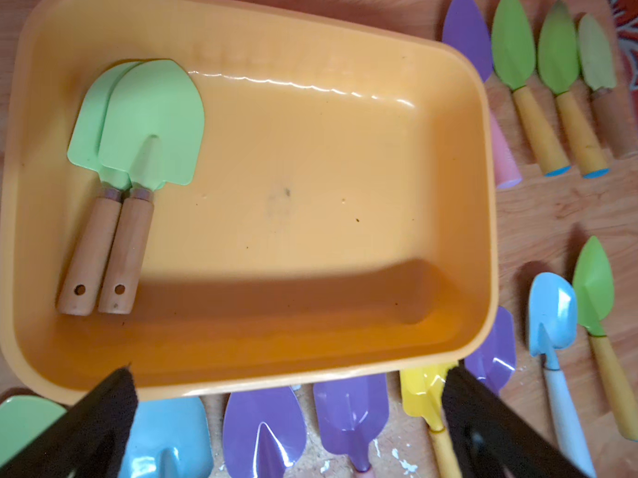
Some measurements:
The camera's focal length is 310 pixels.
is the handles @ (125, 251) left of the jaws Answer: yep
Align with the shallow yellow-orange plastic storage box @ (318, 207): left or right? Answer: right
Along the approach direction, how far is the handles @ (125, 251) past the fingertips? Answer: 5.0 in
How far forward along the tool axis does the shallow yellow-orange plastic storage box @ (318, 207) sit relative to the gripper's fingertips? Answer: 8.1 in
